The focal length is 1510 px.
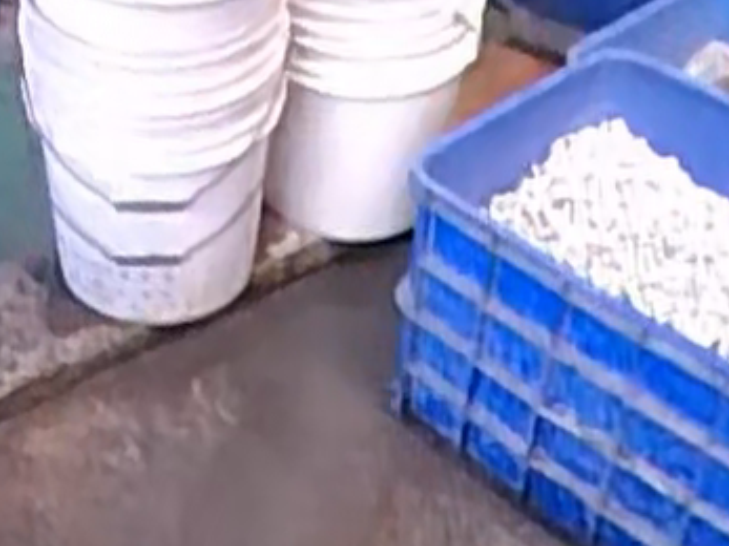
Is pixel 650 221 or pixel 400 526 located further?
pixel 650 221

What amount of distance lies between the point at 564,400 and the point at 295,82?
20.15 inches

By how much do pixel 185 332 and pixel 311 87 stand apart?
362 millimetres

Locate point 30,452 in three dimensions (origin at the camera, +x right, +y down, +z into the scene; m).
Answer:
(-0.416, 0.224, 1.851)

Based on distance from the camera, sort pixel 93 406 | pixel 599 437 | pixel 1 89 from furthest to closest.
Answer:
pixel 1 89 > pixel 93 406 > pixel 599 437

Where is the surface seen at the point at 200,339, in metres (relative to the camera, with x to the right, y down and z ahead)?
(-0.219, 0.089, 2.005)

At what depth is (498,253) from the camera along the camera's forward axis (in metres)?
1.703

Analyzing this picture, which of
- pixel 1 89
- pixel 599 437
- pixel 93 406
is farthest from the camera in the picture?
pixel 1 89

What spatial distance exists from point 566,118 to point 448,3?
0.269 metres

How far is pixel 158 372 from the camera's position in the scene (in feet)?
6.408

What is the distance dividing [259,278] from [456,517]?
48.7 cm

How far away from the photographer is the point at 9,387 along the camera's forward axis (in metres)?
1.812

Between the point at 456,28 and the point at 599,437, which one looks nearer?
the point at 599,437

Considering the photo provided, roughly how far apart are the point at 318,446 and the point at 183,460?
172mm

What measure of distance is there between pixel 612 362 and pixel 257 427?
0.512 metres

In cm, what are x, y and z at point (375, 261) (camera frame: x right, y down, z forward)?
(1.3, -1.6, 210.1)

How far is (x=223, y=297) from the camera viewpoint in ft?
6.502

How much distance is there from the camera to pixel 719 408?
159.4 centimetres

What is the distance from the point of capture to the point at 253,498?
1.879m

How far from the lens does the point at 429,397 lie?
187.2 centimetres

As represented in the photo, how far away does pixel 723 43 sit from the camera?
231.0 cm

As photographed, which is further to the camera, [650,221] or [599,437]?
[650,221]

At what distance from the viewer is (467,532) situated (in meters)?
1.789
